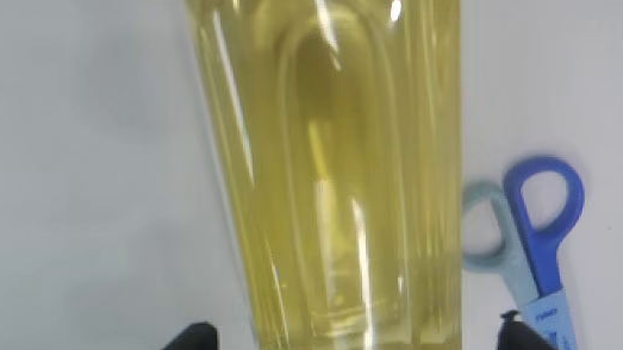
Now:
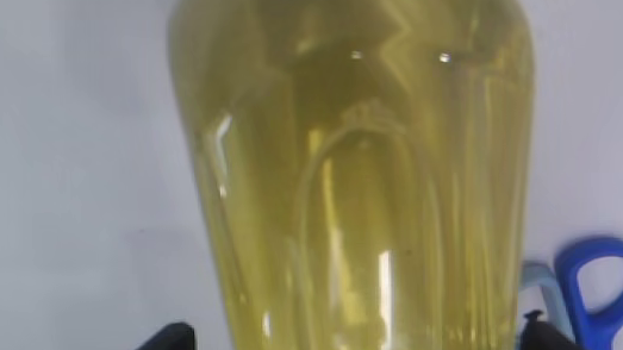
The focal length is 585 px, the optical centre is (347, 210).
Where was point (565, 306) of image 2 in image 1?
[513, 220]
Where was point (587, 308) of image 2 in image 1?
[533, 224]
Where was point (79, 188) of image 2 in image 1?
[88, 116]
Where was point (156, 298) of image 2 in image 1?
[157, 220]
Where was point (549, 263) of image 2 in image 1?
[498, 182]
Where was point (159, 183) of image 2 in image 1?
[158, 111]
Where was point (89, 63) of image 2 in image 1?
[98, 2]
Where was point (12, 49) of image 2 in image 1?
out of view
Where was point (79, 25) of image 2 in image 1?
out of view
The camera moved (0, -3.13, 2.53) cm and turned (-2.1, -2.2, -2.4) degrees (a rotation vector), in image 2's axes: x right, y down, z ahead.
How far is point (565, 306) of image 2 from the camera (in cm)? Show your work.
Match in image 1: (513, 220)
Lens distortion: small
Corrected for the turn = (513, 220) rotated by (2.1, 2.2, 2.4) degrees = (537, 206)
Parallax in y = 206 − 306 = -100 px
Pixels from centre = 206 − 210 = -4 px
Depth = (focal length × move down − pixels from centre × move ahead) / parallax = (585 × (-3.13) − (-4) × 2.53) / (-100) = (-1831.05 − (-10.12)) / (-100) = -1820.93 / (-100) = 18.2 cm
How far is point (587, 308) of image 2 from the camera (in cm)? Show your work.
Match in image 1: (533, 224)
Lens distortion: small
Corrected for the turn = (533, 224) rotated by (2.1, 2.2, 2.4) degrees = (558, 211)
Parallax in y = 211 − 308 = -97 px
Pixels from centre = 211 − 210 = 1 px
Depth = (focal length × move down − pixels from centre × move ahead) / parallax = (585 × (-3.13) − 1 × 2.53) / (-97) = (-1831.05 − 2.53) / (-97) = -1833.58 / (-97) = 18.9 cm
